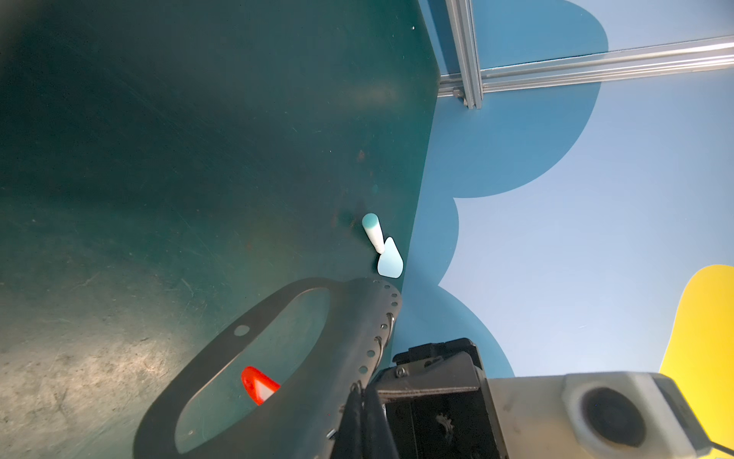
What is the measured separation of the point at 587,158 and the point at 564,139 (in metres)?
0.058

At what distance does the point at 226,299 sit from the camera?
231 millimetres

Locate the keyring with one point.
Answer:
(349, 318)

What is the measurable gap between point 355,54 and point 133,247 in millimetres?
311

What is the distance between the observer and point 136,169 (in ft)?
0.526

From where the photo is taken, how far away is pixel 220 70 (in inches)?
7.56

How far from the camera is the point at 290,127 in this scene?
257mm

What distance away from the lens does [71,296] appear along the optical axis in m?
0.145

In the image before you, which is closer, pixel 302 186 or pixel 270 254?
pixel 270 254

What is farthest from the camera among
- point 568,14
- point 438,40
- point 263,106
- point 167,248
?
point 438,40

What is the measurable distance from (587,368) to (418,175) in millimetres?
515

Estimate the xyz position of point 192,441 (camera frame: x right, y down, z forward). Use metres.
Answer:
(-0.149, 0.153, 0.225)

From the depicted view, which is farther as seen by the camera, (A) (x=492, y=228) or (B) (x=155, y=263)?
(A) (x=492, y=228)

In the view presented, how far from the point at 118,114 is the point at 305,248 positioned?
0.189 m

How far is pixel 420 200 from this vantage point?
2.228 ft

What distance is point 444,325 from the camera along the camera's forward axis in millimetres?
654

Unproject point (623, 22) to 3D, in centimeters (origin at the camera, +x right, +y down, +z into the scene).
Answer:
(43.4, -36.0, 42.9)

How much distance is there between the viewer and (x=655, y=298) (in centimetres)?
48.7
